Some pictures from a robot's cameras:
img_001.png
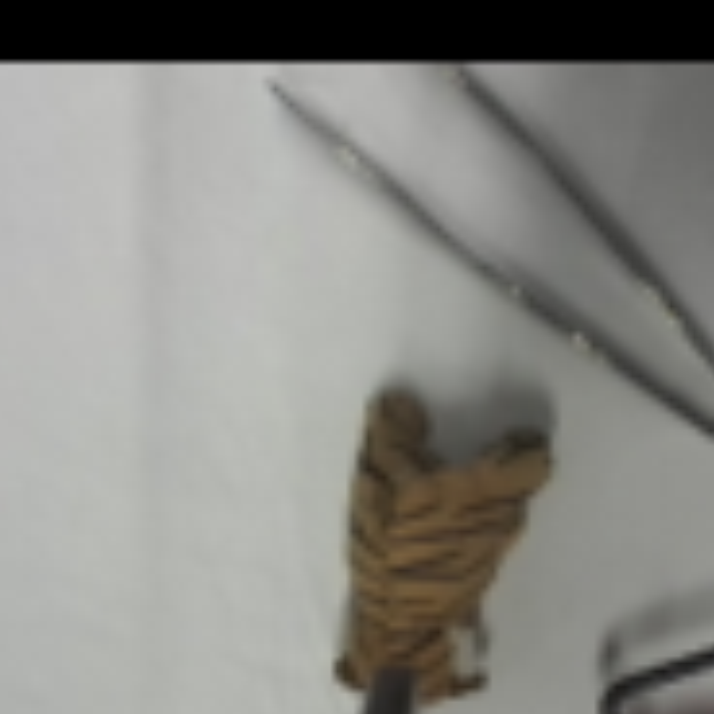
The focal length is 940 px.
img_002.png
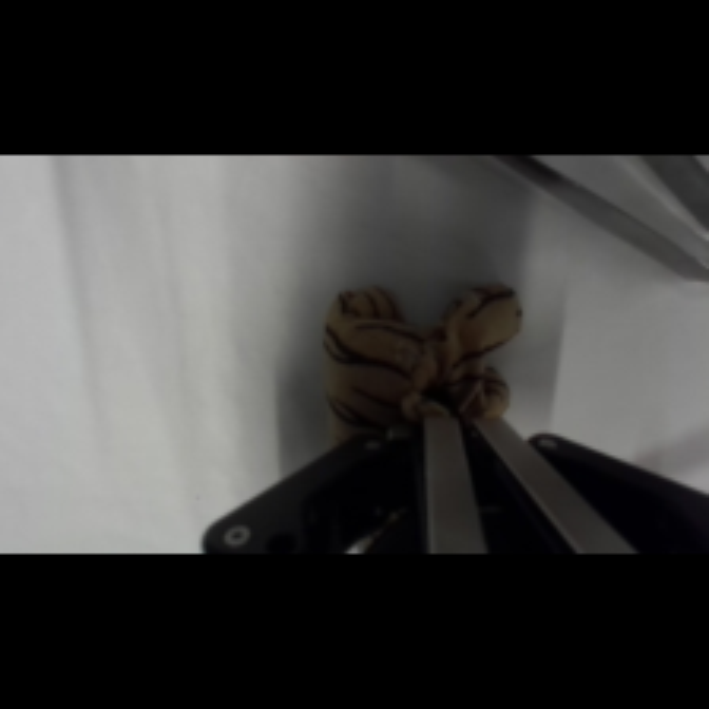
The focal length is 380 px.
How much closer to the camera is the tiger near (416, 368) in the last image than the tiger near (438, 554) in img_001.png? 228 mm
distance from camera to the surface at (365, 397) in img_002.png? 144 mm
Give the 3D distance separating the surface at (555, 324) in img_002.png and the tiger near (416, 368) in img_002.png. 86 mm
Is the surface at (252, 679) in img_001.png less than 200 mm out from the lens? No
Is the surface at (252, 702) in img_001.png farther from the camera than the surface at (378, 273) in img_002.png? Yes
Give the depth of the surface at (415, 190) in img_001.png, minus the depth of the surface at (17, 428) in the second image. 223 mm
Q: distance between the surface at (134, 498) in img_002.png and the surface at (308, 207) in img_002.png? 175 mm
